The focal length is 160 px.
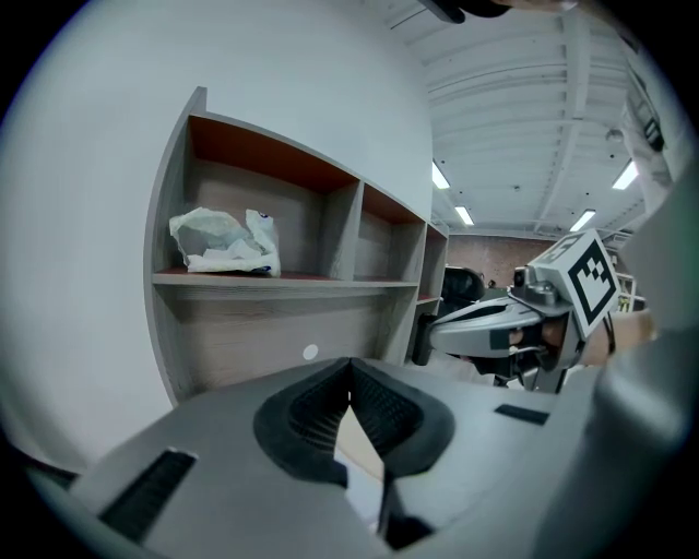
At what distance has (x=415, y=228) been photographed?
1.736 feet

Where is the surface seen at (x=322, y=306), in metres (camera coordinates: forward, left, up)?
(0.443, 0.073, -0.075)

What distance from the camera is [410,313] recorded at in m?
0.541

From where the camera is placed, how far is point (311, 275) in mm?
345

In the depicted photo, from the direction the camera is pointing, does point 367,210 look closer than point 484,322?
No

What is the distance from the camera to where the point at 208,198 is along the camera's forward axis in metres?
0.233

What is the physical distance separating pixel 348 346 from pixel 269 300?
12.69 inches

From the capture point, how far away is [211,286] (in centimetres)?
25.3

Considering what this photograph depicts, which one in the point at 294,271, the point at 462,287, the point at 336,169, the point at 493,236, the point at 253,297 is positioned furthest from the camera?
the point at 493,236

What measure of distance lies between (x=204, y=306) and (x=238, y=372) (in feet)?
0.580

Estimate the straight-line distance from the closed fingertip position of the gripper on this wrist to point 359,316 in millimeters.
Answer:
447

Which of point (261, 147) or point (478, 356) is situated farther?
point (261, 147)

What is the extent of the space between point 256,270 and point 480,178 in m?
3.523

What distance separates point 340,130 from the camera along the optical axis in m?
0.388

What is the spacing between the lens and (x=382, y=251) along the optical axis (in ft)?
1.904

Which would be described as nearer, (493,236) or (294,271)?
(294,271)

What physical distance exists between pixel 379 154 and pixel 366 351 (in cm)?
73.5

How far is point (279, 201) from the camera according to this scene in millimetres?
327

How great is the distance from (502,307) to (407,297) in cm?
41.1

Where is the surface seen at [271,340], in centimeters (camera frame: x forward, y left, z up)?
(36.0, 18.6, -14.7)

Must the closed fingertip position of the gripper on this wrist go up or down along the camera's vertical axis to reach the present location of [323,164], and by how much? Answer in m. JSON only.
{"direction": "up", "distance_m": 0.256}

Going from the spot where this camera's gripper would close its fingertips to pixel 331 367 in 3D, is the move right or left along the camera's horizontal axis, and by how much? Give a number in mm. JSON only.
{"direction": "left", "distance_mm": 19}

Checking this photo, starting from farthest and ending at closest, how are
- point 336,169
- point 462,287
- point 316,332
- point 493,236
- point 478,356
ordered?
point 493,236, point 462,287, point 316,332, point 336,169, point 478,356

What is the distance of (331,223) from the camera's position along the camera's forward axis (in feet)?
1.190

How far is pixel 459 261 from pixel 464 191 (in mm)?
2416

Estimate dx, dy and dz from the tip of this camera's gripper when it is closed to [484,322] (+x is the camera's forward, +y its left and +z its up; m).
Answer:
(0.011, -0.112, 0.014)

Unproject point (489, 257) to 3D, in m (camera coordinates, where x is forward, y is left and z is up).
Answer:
(3.937, -4.083, 0.631)
